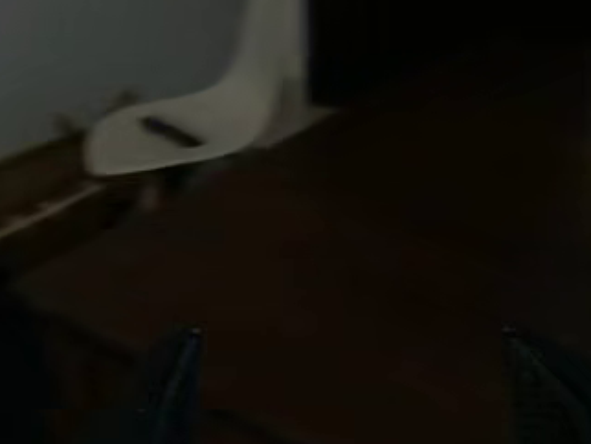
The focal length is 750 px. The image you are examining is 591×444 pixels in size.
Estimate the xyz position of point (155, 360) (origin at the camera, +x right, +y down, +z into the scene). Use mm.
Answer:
(-18, 18, 94)

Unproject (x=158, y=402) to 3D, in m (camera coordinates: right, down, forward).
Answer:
(-0.016, 0.021, 0.085)

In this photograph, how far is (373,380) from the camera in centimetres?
35.5

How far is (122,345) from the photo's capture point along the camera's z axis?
0.39 m

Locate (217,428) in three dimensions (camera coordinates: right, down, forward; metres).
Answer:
(-0.037, 0.098, 0.347)

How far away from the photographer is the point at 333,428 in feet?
1.08

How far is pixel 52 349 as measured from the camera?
418 mm

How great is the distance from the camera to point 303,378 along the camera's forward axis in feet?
1.18

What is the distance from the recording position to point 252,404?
1.136 feet

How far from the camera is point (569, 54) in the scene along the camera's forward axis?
86.3 centimetres

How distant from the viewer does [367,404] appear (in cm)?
34.1

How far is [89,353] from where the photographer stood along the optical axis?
40.3 centimetres
